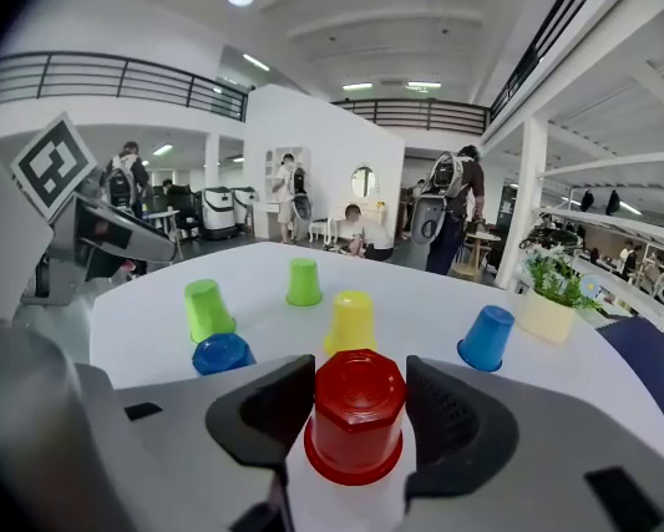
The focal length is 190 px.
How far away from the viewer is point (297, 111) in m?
3.495

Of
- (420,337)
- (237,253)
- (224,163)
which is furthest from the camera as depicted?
(224,163)

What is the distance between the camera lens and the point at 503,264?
1.963 meters

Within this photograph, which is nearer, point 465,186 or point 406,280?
point 406,280

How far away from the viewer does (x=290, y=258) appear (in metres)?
0.616

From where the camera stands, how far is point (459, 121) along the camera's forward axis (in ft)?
11.131

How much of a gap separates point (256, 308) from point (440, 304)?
379mm

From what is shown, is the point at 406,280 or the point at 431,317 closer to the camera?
the point at 431,317

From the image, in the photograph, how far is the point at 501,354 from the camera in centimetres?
18.6

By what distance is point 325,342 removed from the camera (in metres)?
0.259

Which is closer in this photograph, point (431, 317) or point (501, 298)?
point (431, 317)

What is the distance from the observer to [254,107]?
3903 millimetres

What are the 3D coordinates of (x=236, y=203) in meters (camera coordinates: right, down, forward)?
(-2.327, -1.470, 4.265)

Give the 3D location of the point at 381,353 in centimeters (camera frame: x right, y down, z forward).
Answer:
(6.8, 12.5, 24.8)

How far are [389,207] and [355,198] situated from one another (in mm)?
691

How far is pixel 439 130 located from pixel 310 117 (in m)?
3.181

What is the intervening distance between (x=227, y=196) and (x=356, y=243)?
126.24 inches

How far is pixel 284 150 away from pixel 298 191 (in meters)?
1.107

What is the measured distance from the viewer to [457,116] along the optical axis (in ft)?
11.038

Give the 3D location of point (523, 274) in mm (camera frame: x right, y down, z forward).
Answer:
(2521, 129, 1756)

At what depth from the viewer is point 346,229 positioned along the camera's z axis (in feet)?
13.029

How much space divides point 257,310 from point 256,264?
0.248 meters

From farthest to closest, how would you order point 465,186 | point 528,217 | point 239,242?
point 239,242, point 528,217, point 465,186
